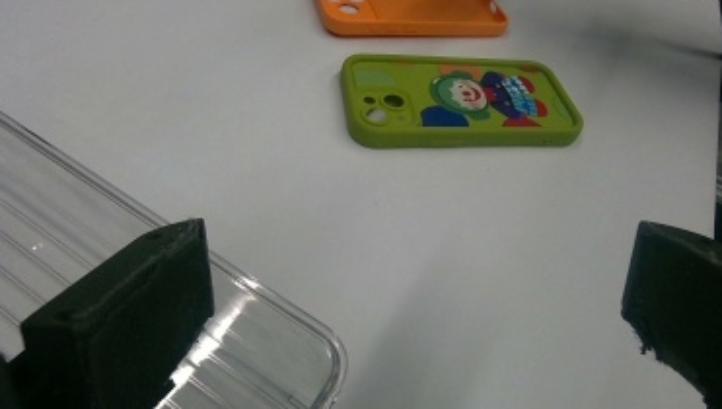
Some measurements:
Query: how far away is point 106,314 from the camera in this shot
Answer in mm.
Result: 58 mm
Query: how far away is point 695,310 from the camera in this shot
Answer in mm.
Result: 69 mm
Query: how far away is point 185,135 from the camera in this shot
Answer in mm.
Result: 234 mm
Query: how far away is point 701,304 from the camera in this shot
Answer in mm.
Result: 68 mm
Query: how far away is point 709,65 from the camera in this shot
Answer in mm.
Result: 357 mm
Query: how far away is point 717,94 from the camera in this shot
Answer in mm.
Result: 329 mm
